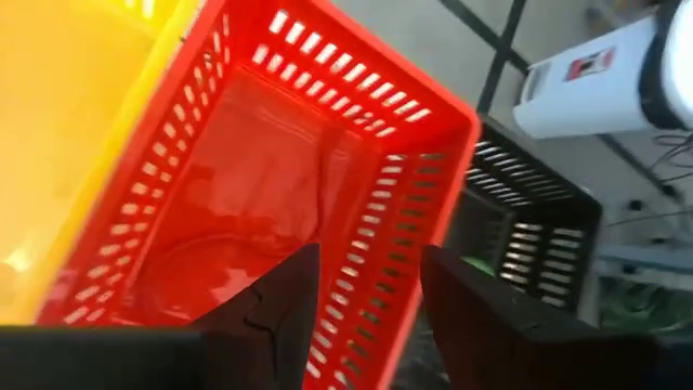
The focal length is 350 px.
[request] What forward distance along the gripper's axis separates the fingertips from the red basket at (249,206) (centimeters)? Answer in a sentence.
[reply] Measured along the approach axis, the fingertips are short of the red basket at (249,206) by 5.9 cm.
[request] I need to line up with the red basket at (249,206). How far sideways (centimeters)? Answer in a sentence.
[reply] Seen from the wrist camera, the red basket at (249,206) is offset from the fingertips by 5.5 cm left.
